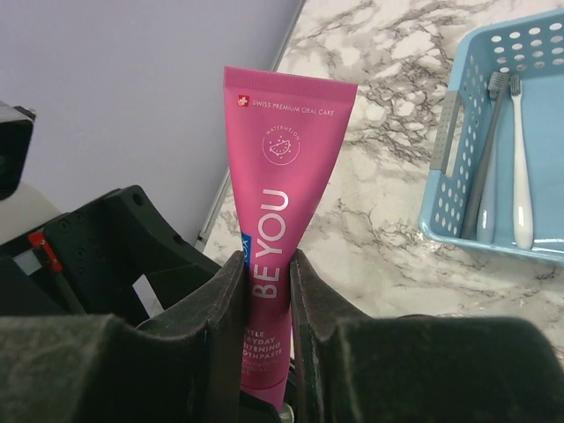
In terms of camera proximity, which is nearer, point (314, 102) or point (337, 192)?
point (314, 102)

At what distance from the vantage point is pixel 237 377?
110 millimetres

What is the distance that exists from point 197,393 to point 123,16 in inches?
24.02

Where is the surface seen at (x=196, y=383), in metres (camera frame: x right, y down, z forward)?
(-0.017, 0.032, 0.065)

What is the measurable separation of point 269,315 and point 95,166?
1.721 feet

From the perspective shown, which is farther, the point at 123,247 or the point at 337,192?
the point at 337,192

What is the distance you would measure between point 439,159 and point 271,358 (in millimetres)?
249

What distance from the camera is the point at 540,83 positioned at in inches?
13.77

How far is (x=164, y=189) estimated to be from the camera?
63.7cm

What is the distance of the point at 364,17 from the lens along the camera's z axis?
0.545 metres

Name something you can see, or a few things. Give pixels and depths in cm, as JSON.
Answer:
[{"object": "white toothbrush", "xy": [520, 159], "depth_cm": 33.8}, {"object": "blue tray", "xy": [458, 176], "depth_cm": 33.7}, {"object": "pink toothpaste tube", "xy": [280, 167], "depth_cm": 12.4}, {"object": "grey toothbrush", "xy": [487, 159], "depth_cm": 35.3}]

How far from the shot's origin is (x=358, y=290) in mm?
420

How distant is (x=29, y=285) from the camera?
0.400ft

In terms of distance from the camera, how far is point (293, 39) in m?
0.650

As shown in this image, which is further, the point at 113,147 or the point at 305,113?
the point at 113,147

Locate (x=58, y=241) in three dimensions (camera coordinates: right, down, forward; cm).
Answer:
(-10.1, 1.2, 15.2)

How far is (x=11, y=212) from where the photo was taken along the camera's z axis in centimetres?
15.0
